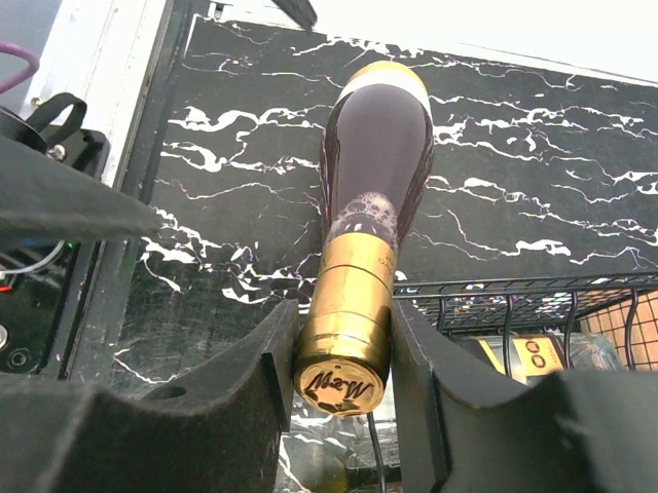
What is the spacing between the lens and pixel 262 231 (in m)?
0.372

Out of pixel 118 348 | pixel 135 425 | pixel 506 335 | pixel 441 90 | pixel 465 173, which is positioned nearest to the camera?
pixel 135 425

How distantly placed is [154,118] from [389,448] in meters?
0.335

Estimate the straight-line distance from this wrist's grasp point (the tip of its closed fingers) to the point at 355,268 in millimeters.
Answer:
14

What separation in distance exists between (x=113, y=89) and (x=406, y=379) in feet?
1.338

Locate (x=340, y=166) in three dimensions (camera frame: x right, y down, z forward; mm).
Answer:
(6, -40, 225)

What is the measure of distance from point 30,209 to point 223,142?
0.282m

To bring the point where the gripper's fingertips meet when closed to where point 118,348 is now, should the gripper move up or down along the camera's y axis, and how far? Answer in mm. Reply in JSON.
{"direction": "down", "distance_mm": 54}

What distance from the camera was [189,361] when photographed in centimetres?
33.3

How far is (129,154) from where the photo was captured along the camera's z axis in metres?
0.388

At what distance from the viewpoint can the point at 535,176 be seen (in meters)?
0.415

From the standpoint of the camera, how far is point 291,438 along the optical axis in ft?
1.055

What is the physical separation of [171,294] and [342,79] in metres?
0.254

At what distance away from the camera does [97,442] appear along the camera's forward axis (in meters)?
0.037

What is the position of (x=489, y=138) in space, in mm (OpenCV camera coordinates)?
(156, -105, 425)

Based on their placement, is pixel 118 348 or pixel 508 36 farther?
pixel 508 36

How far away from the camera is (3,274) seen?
327 mm

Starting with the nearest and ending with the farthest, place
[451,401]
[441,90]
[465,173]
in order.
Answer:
[451,401] → [465,173] → [441,90]

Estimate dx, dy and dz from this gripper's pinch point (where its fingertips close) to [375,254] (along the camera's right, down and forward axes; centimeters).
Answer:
(1.2, -1.8, 1.5)

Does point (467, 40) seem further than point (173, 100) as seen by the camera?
Yes

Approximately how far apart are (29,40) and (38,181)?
37.1 cm

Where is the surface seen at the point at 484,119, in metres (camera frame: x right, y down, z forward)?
(0.154, -0.125, 0.431)

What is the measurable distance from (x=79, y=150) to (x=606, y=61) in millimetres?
540

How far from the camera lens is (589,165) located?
0.425m

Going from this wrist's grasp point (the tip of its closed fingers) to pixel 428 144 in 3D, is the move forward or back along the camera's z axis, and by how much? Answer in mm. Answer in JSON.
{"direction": "forward", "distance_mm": 107}

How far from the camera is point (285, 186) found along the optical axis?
0.388 m
